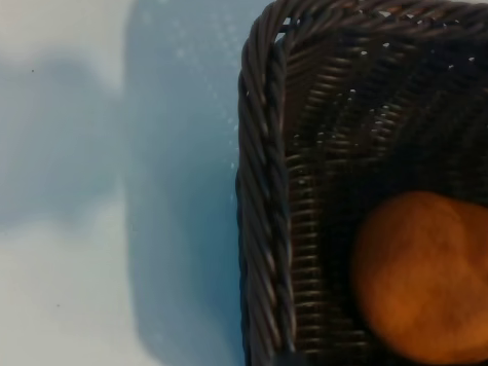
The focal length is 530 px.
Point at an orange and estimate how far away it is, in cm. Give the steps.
Position in the image: (437, 278)
Endpoints: (442, 195), (442, 364)
Size in the image = 364 - 195 = 169 px
Actual size ≈ 7.8 cm
Distance = focal length · actual size / size in the image = 530 · 7.8 / 169 = 24.5 cm
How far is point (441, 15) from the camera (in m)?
0.219
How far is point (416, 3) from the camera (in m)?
0.215
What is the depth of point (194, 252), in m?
0.277
